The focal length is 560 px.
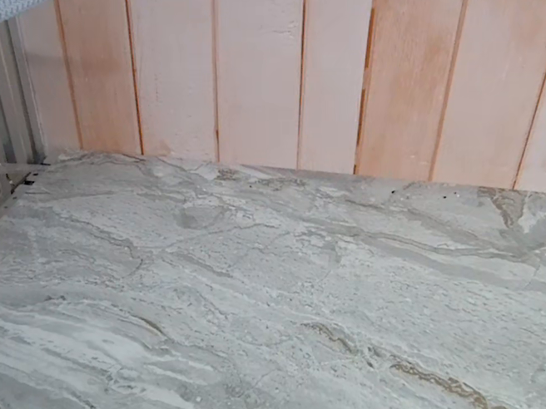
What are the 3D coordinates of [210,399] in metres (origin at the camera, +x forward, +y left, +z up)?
(0.262, 0.030, -0.089)

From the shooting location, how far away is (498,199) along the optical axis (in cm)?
43.4

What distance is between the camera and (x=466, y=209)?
1.377 feet

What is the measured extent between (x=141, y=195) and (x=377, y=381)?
0.750ft

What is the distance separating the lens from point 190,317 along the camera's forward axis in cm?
31.0

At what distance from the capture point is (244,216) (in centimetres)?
40.2

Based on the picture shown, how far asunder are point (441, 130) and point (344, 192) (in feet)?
0.335

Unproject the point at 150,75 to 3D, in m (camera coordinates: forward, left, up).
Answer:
(0.484, 0.099, 0.094)

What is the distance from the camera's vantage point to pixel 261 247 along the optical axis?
0.371 m

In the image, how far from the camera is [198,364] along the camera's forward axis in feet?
0.919

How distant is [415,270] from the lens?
0.353 meters

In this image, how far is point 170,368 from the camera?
278mm

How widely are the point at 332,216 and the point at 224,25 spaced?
16.7 cm

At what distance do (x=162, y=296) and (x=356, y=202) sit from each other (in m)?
0.169

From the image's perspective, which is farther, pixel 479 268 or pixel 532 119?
pixel 532 119

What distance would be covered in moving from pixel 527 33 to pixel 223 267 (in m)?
0.283

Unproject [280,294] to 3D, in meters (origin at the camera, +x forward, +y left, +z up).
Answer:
(0.328, -0.005, -0.052)

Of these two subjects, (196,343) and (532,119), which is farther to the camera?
(532,119)

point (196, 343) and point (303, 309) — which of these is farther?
point (303, 309)

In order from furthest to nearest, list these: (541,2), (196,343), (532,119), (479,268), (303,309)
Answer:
(532,119), (541,2), (479,268), (303,309), (196,343)

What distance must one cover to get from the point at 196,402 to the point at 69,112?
0.324m

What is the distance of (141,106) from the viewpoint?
0.497 meters

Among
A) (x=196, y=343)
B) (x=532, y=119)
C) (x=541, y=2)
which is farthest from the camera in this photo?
(x=532, y=119)
